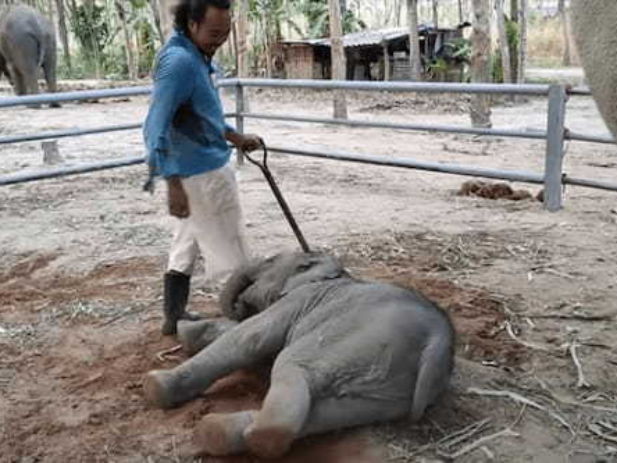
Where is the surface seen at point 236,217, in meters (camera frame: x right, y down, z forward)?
(-0.34, -0.07, 3.74)

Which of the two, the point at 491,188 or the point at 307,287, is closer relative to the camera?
the point at 307,287

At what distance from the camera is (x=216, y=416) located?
2596mm

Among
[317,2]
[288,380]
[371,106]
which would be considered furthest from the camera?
[317,2]

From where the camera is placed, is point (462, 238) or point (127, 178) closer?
point (462, 238)

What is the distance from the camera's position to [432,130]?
23.8ft

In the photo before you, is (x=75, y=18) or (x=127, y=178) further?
(x=75, y=18)

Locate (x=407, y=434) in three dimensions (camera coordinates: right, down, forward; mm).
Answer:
(343, 700, 2760)

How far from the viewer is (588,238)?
5646 millimetres

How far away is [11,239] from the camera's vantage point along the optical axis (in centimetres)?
586

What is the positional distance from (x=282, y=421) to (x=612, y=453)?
119cm

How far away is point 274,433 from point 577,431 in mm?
1199

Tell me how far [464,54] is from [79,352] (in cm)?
1643

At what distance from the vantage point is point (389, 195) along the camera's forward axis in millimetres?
7267

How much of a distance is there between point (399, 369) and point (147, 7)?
937 inches

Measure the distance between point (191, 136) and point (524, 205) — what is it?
398 centimetres

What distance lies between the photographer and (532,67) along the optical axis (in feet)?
85.2

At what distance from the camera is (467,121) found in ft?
45.3

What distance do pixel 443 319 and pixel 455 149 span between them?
7.52 metres

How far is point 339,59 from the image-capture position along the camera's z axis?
45.0 feet

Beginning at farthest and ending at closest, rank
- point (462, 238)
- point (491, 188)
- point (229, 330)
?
point (491, 188), point (462, 238), point (229, 330)

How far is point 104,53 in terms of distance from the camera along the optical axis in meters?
26.5

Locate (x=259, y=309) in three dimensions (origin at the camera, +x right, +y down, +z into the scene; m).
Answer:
(-0.21, 0.34, 3.46)
